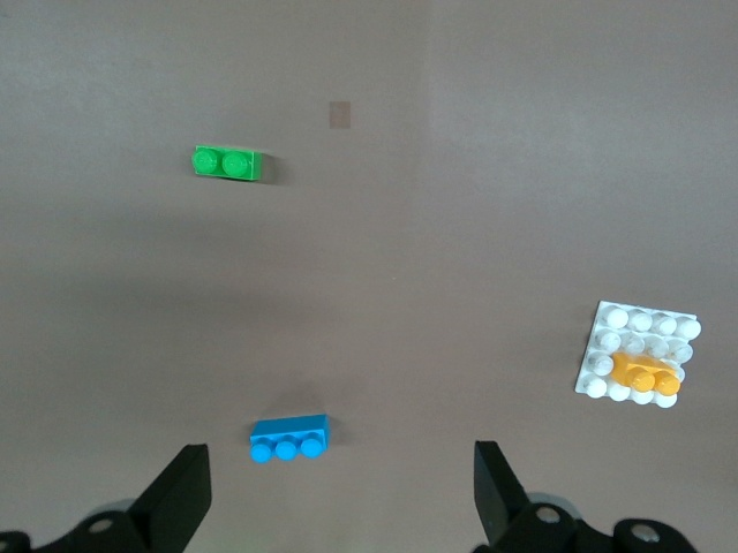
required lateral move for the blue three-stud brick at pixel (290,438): left
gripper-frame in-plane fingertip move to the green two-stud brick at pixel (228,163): left: 14.1 cm, up: 15.9 cm
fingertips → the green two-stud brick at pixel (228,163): 38.3 cm
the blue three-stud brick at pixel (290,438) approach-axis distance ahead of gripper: 37.9 cm
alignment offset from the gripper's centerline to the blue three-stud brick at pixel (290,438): left: 9.4 cm, down: 16.8 cm
